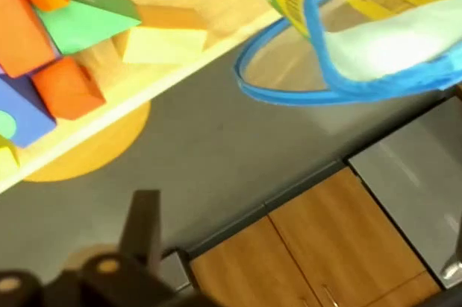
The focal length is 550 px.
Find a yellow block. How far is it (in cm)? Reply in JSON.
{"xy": [166, 40], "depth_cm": 48.2}
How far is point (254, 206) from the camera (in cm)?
257.9
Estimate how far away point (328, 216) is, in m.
2.452
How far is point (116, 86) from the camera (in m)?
0.541
